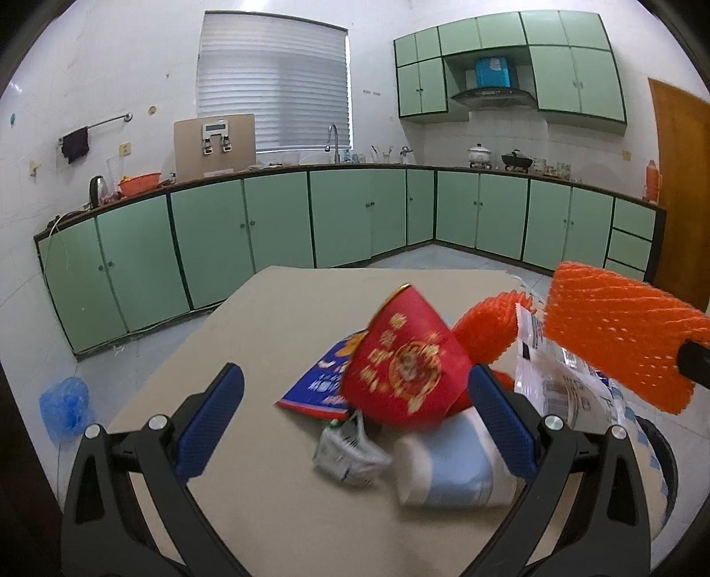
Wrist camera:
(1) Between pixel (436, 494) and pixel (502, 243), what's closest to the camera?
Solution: pixel (436, 494)
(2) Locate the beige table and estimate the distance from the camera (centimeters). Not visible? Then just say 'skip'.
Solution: (266, 337), 35.4 centimeters
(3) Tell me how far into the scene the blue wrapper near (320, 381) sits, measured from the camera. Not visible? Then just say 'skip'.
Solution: 25.2 centimeters
